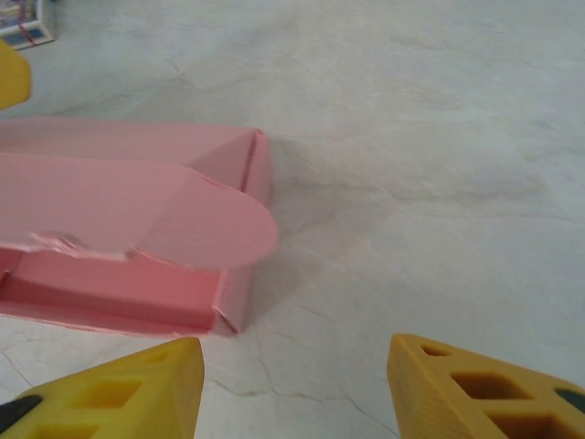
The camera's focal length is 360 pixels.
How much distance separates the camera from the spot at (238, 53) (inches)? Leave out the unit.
11.8
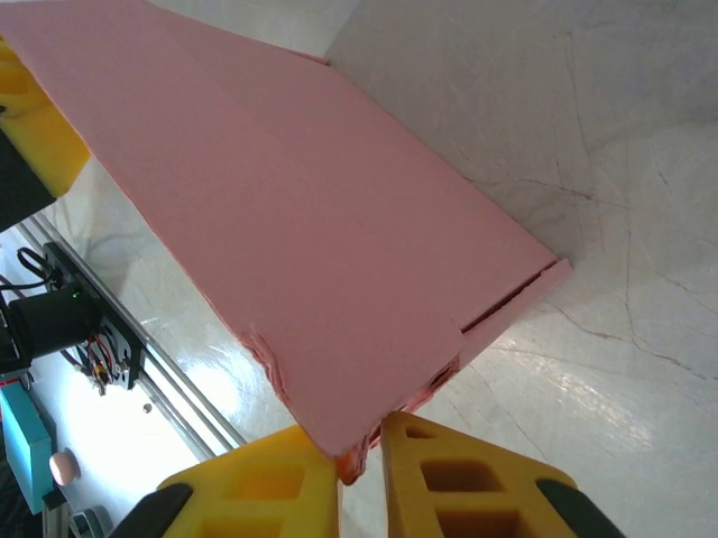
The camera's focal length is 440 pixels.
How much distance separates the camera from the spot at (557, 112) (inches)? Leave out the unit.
6.4
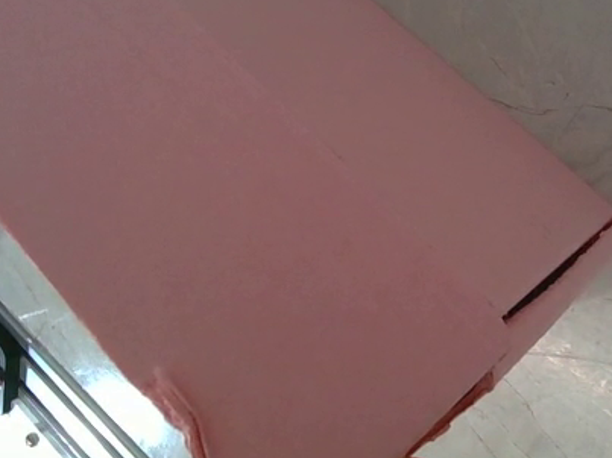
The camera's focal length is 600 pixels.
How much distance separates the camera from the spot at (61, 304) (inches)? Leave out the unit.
14.2
